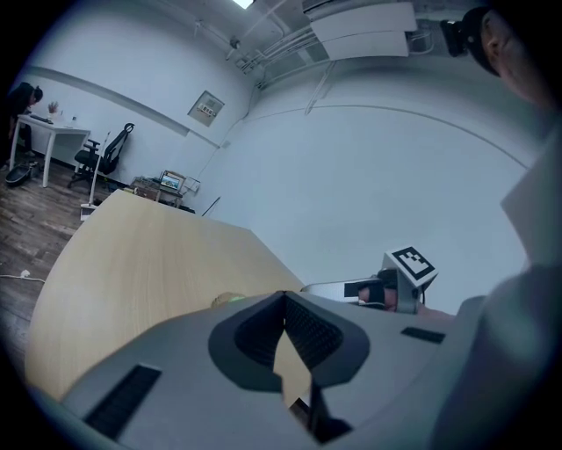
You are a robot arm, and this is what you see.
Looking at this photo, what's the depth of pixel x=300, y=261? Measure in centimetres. Around 82.4 cm
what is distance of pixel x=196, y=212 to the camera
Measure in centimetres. Around 230.4 cm
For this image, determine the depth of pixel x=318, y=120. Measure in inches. Around 40.0 in
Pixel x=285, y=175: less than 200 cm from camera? Yes
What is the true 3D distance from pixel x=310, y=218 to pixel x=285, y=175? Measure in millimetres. Around 473 mm
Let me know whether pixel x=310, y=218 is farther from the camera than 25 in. Yes
